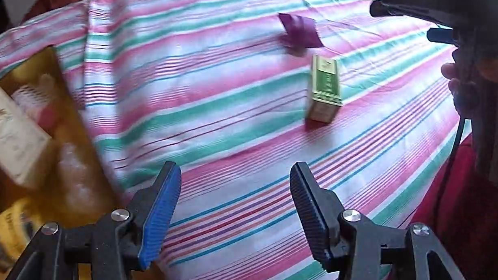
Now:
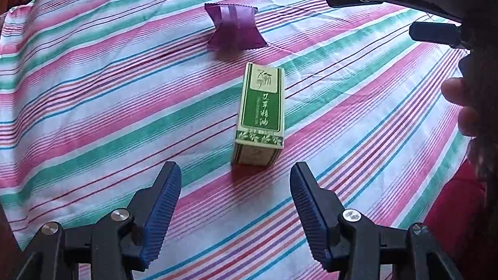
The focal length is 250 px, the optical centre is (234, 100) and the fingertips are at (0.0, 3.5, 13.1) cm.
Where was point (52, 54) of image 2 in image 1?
[153, 36]
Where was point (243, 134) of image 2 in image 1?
[317, 95]
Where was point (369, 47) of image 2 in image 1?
[395, 55]
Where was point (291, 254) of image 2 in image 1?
[346, 182]
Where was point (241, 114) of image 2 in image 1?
[313, 85]
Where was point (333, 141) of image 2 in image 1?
[370, 113]
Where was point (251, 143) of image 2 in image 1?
[322, 100]
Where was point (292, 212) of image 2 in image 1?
[345, 154]
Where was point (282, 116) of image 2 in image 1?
[340, 87]
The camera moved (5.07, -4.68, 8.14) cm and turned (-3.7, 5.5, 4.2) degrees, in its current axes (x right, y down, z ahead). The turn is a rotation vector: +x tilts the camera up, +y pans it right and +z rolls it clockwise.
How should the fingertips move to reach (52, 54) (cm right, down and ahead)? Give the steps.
Same point in image 1: (153, 36)
Lens distortion: too large to triangulate
Depth by eye: about 21.5 cm
Right of the camera: about -19.8 cm
Down from the camera: about -5.0 cm
Offset = (right, down, depth) - fingertips = (-19.8, -5.0, 21.5) - (0.0, 3.5, 13.1) = (-19.8, -8.5, 8.4) cm
If I closed now, would that point be between the fingertips? no
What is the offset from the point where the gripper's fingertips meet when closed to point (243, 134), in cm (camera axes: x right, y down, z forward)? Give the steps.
Same point in image 1: (317, 95)
Lens distortion: small
Corrected for the turn = (317, 95) rotated by (3.7, -5.5, -4.2) degrees = (290, 74)
Parallax in y = 74 - 134 = -60 px
Pixels from centre = 74 - 100 = -26 px
Depth = (focal length * move down - pixels from centre * move ahead) / parallax = (250 * (-4.68) - (-26) * 8.14) / (-60) = (-1170 - (-211.64)) / (-60) = -958.36 / (-60) = 16.0 cm
Right of the camera = (x - centre x) * depth / focal length = (243 - 234) * 16.0 / 250 = 0.6 cm
Down from the camera = (y - centre y) * depth / focal length = (134 - 100) * 16.0 / 250 = 2.2 cm
Offset = (right, down, depth) - fingertips = (0.6, 2.2, 16.0) - (0.0, 3.5, 13.1) = (0.6, -1.3, 2.9) cm
If I closed now, would that point be between the fingertips? no
